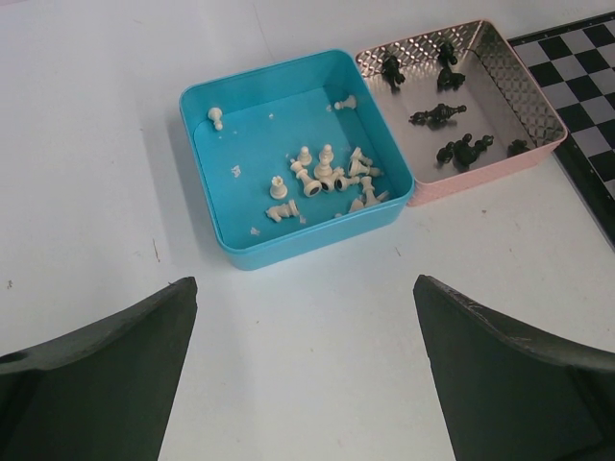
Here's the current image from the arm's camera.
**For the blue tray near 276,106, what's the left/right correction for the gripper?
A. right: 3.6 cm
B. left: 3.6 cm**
B

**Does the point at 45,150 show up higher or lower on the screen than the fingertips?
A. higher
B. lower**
A

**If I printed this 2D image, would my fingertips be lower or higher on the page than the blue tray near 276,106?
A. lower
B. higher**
A

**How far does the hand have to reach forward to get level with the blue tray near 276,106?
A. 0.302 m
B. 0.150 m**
A

